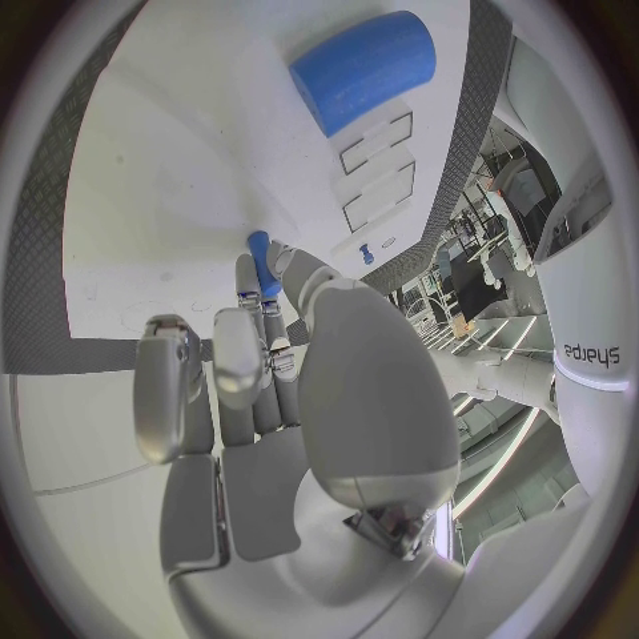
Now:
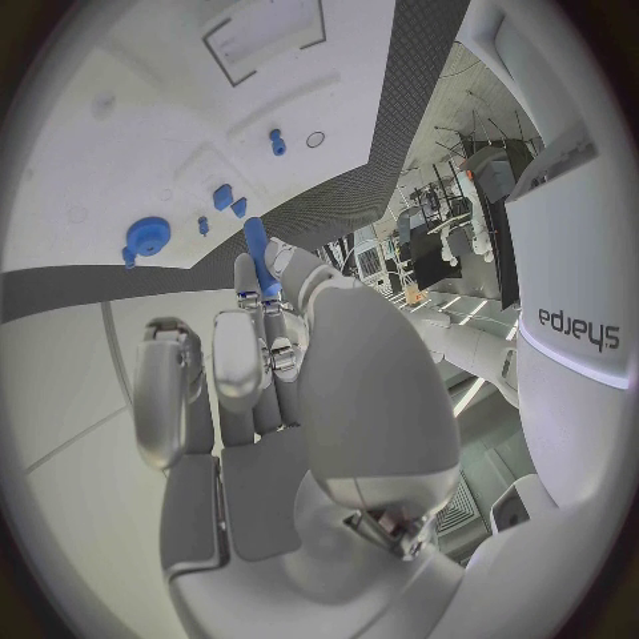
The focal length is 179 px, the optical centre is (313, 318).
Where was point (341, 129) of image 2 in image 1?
[407, 218]
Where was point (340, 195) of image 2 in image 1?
[397, 261]
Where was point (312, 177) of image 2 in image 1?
[379, 257]
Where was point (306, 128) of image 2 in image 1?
[383, 225]
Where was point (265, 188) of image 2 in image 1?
[342, 272]
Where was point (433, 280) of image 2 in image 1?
[479, 308]
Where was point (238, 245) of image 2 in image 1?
hidden
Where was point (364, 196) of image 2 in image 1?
[416, 256]
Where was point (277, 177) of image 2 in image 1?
[353, 263]
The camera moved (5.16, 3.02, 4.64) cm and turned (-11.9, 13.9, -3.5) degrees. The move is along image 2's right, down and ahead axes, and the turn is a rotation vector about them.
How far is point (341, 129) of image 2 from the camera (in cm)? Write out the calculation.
Same point in image 1: (407, 218)
Lens distortion: too large to triangulate
Estimated depth ≈ 16.4 cm
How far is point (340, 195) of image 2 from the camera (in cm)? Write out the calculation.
Same point in image 1: (397, 261)
Lens distortion: too large to triangulate
Estimated depth ≈ 33.0 cm
